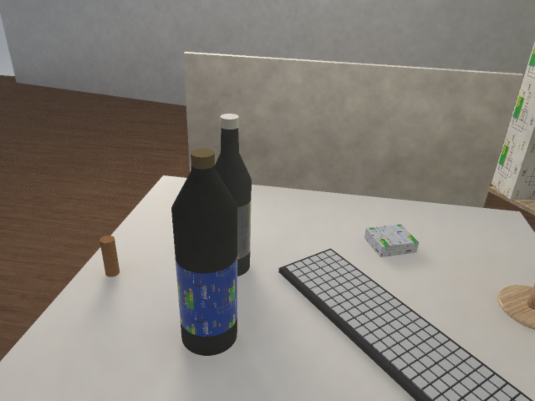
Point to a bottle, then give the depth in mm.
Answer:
[206, 258], 579 mm

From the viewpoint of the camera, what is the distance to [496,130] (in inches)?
49.81

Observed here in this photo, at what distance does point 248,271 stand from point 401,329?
0.979 feet

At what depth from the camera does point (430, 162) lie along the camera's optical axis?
4.393 feet

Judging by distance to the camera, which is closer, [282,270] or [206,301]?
[206,301]

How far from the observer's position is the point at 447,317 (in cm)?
75.4

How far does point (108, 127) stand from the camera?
4.176 m

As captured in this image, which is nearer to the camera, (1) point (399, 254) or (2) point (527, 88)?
(2) point (527, 88)

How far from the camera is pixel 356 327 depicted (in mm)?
705

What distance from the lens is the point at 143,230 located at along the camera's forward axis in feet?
3.155

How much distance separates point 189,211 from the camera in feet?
1.822

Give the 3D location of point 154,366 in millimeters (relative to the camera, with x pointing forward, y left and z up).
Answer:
(643, 165, -242)

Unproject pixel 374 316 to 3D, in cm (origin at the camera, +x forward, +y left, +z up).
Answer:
(72.7, -17.6, -19.1)

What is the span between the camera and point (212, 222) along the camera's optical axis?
1.824 ft

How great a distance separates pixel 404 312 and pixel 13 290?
200.9 centimetres

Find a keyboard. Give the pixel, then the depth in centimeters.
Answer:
[395,333], 69.4 centimeters

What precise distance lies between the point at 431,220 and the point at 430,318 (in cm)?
35.2

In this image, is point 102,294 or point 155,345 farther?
point 102,294

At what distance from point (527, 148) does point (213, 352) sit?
544mm
